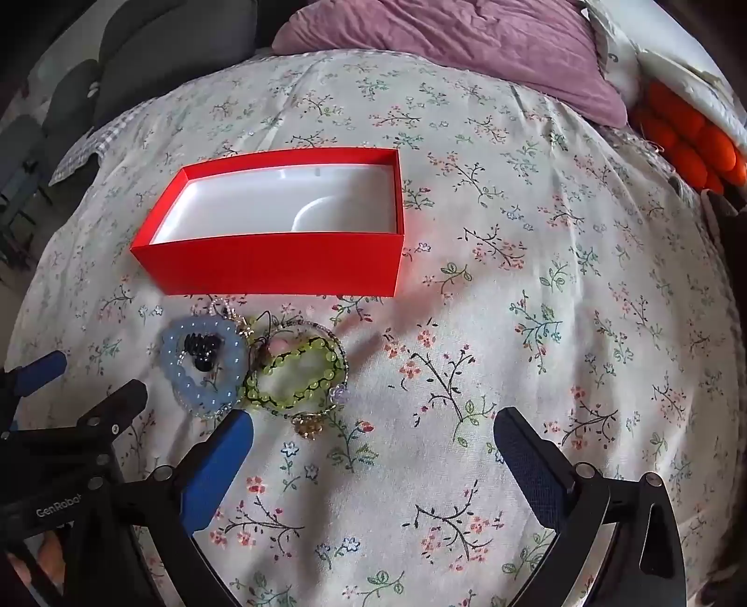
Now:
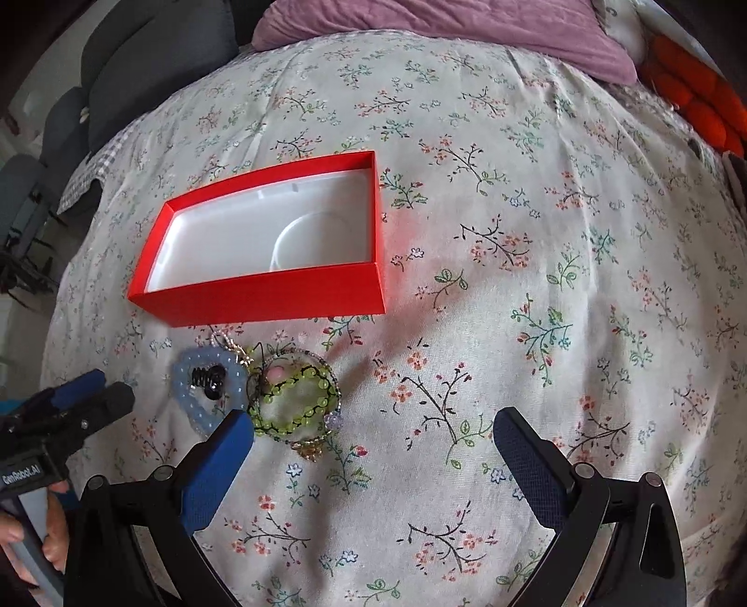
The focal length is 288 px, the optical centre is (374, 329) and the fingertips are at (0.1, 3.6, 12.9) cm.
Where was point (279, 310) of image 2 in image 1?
[290, 281]
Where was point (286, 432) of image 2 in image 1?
[285, 406]
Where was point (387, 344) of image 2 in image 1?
[396, 323]
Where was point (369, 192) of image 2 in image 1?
[392, 182]
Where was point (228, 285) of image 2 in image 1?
[249, 244]
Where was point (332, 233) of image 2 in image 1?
[352, 214]
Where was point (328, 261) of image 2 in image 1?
[352, 229]
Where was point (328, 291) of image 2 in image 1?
[348, 262]
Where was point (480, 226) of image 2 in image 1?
[481, 232]
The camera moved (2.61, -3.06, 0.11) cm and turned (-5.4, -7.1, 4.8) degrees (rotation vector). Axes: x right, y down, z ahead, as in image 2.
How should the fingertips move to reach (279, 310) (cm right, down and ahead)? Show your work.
In image 1: (290, 281)
Lens distortion: small
With the camera's turn undone = (290, 281) rotated by (5.4, 7.1, -4.8) degrees = (322, 260)
Disparity in y = 260 - 310 = -50 px
Pixels from centre = 260 - 329 = -69 px
Depth = (focal length * move down - pixels from centre * move ahead) / disparity = (288 * (-3.06) - (-69) * 0.11) / (-50) = (-881.28 - (-7.59)) / (-50) = -873.69 / (-50) = 17.5 cm
Right of the camera: about -6.0 cm
Down from the camera: about -1.2 cm
From the fingertips = (right, down, depth) - fingertips = (-6.0, -1.2, 17.5) - (0.1, 3.6, 12.9) = (-6.1, -4.8, 4.6) cm
Between the fingers? no
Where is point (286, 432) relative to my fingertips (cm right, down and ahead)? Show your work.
In image 1: (285, 406)
Lens distortion: small
With the camera's turn undone = (285, 406) rotated by (5.4, 7.1, -4.8) degrees = (329, 381)
Disparity in y = 381 - 432 = -51 px
Pixels from centre = 381 - 329 = 52 px
Depth = (focal length * move down - pixels from centre * move ahead) / disparity = (288 * (-3.06) - 52 * 0.11) / (-51) = (-881.28 - 5.72) / (-51) = -887 / (-51) = 17.4 cm
Right of the camera: about -5.8 cm
Down from the camera: about 6.8 cm
From the fingertips = (right, down, depth) - fingertips = (-5.8, 6.8, 17.4) - (0.1, 3.6, 12.9) = (-5.9, 3.2, 4.5) cm
Between the fingers? no
